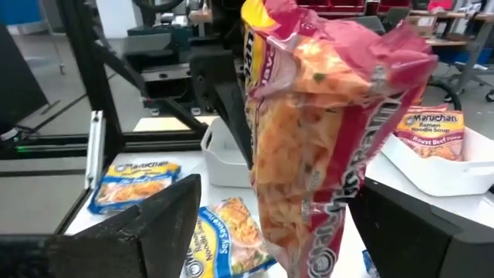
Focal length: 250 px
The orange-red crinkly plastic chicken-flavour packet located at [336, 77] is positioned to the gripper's right.
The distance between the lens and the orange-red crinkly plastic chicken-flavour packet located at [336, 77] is 6.6 centimetres.
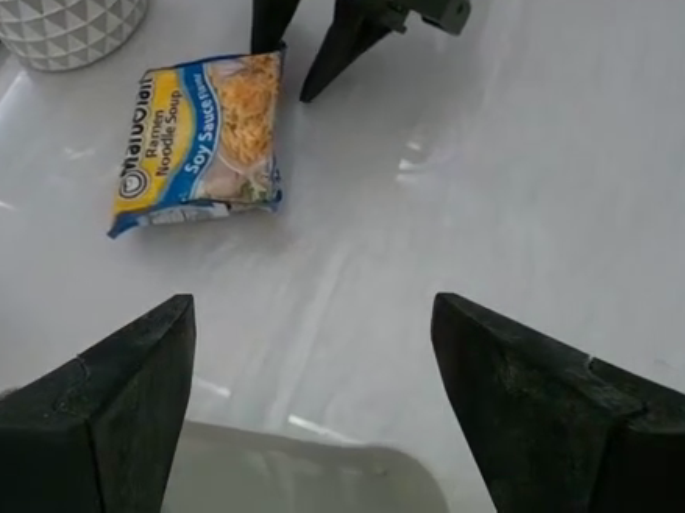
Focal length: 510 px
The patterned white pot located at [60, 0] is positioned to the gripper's left.
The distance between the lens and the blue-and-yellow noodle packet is 30.6 centimetres.
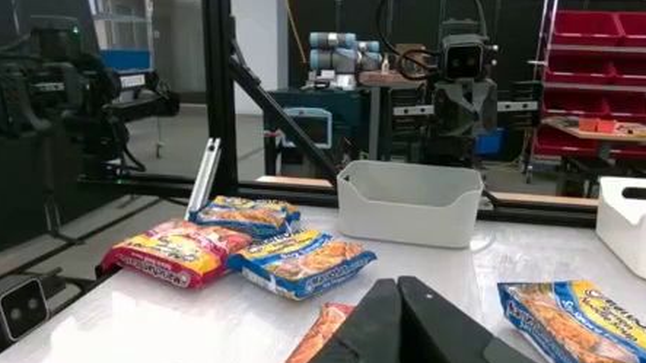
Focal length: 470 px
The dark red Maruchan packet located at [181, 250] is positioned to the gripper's left.
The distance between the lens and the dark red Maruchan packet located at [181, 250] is 50.3 centimetres.
